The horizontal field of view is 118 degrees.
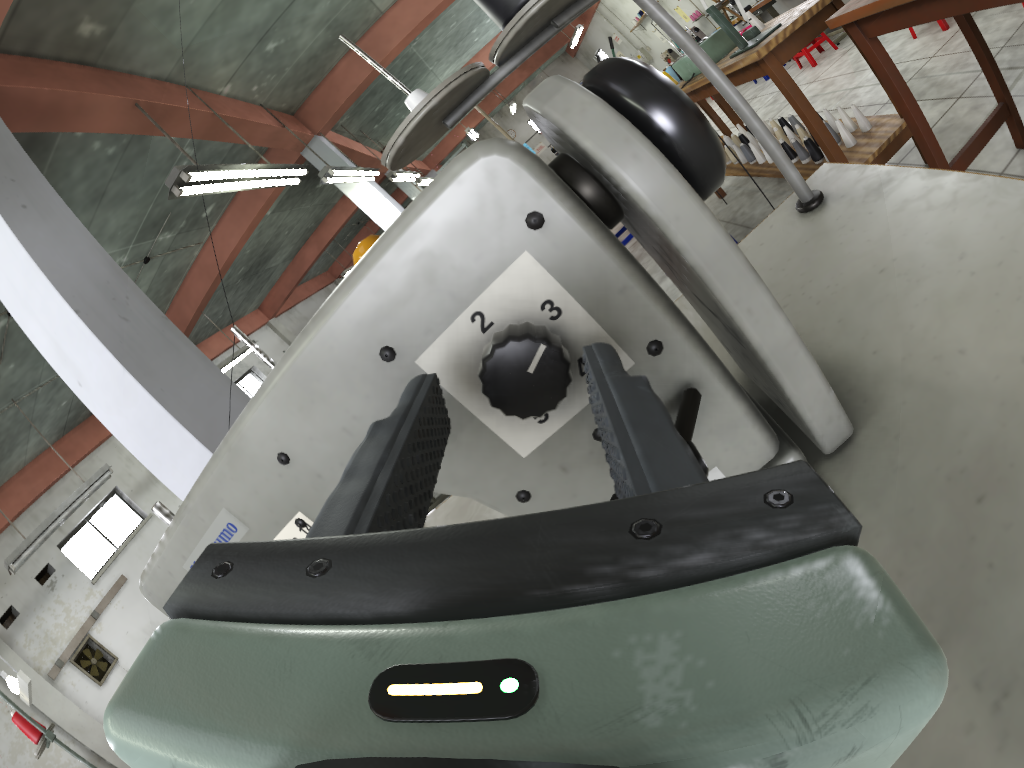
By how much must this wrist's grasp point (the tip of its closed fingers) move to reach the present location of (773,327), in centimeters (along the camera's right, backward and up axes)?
(11.3, -0.9, 2.6)

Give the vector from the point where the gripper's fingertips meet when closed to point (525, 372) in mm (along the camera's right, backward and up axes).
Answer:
(4, -7, 6)

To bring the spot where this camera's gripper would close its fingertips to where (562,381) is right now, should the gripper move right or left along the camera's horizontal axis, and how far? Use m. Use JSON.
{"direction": "right", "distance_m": 0.019}

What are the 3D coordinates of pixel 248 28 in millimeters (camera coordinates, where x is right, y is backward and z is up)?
(-1629, -2199, 2198)

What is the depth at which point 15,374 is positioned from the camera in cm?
232.5

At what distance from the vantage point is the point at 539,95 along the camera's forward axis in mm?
191

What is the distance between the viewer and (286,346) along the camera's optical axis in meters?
8.32

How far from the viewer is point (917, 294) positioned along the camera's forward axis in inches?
9.16

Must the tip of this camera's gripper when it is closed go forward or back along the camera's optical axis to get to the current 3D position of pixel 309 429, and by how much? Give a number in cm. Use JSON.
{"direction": "forward", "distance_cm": 4.2}

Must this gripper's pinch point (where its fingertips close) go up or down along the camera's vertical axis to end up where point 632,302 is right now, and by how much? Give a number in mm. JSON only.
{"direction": "up", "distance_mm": 36}

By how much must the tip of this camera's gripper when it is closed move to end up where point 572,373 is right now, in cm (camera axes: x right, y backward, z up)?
(2.5, -2.8, 0.6)

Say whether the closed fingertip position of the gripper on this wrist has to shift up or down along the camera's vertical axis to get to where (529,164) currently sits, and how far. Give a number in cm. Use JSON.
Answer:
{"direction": "up", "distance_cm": 8.8}

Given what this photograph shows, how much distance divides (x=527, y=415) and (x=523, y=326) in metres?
0.04

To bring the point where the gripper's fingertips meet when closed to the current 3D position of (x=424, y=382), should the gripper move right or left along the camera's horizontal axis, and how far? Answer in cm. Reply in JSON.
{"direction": "left", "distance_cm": 3.2}

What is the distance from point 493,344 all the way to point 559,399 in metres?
0.03

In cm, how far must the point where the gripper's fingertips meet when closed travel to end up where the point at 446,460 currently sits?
6.7

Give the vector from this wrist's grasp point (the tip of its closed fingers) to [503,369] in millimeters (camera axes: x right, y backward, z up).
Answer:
(-4, -7, 7)

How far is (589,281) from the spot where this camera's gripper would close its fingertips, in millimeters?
55

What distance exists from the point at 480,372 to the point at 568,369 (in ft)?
0.11

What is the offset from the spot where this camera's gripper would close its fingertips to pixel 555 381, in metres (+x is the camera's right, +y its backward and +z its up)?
(0.016, -0.008, 0.003)
